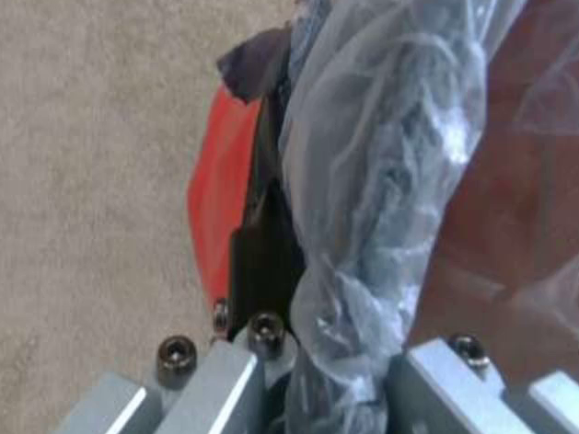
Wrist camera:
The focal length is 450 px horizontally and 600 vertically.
how far away is the point at (232, 25) from the camera in this shot
Report lengths in cm. Tell me briefly.
Close to 51.7 cm.
distance from the point at (180, 16) to the point at (118, 334) (cm)? Tell me briefly.
It comes to 26.5 cm.
How far does the camera sit from the point at (192, 114) (cm)? Tell me briefly.
Maybe 47.4 cm.
